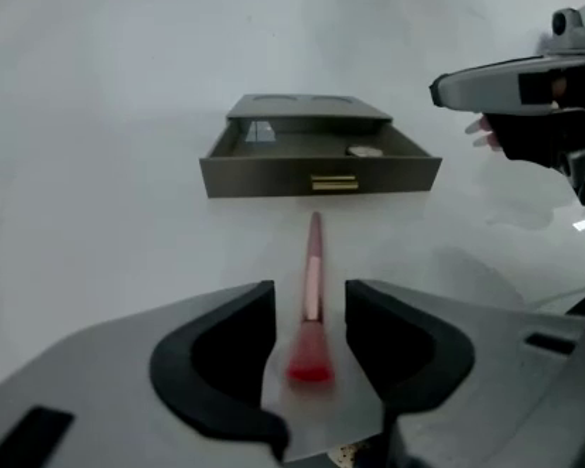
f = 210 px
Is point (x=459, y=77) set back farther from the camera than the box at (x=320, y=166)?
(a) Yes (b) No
(b) No
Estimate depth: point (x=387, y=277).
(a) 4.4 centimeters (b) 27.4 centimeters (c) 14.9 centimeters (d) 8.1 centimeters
(c) 14.9 centimeters
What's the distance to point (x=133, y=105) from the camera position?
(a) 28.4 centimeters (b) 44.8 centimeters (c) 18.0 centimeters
(b) 44.8 centimeters
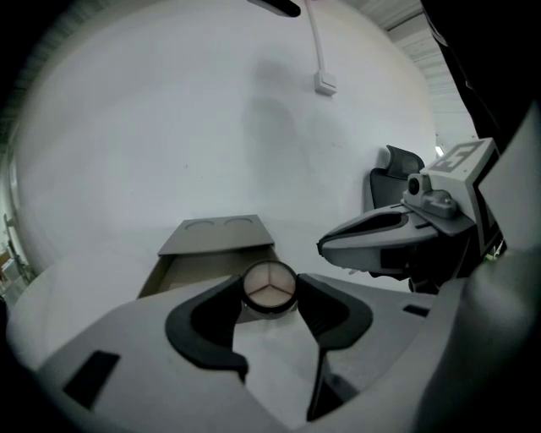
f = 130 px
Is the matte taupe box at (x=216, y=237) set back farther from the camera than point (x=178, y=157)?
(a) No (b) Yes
(a) No
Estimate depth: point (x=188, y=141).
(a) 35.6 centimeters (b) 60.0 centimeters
(a) 35.6 centimeters
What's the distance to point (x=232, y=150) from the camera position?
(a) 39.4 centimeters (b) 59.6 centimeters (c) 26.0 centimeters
(a) 39.4 centimeters
